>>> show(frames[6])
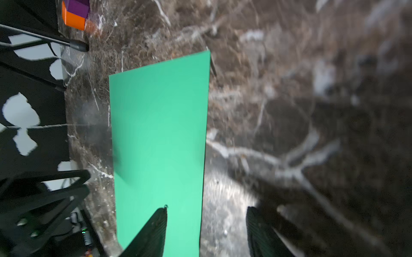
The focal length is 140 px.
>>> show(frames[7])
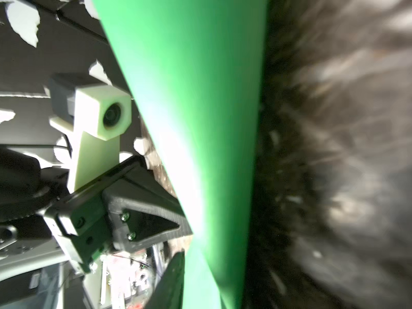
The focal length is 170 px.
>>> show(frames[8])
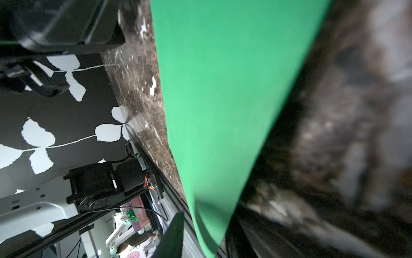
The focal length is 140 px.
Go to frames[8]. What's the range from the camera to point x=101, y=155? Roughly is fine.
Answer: approximately 0.56 m
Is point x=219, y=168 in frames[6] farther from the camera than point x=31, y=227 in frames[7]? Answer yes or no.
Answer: no
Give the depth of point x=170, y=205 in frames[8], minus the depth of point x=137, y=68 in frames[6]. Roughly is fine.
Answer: 0.10 m
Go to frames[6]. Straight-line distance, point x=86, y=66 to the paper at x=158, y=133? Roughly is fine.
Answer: approximately 0.28 m
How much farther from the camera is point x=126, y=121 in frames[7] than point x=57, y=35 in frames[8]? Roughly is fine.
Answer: 0.07 m
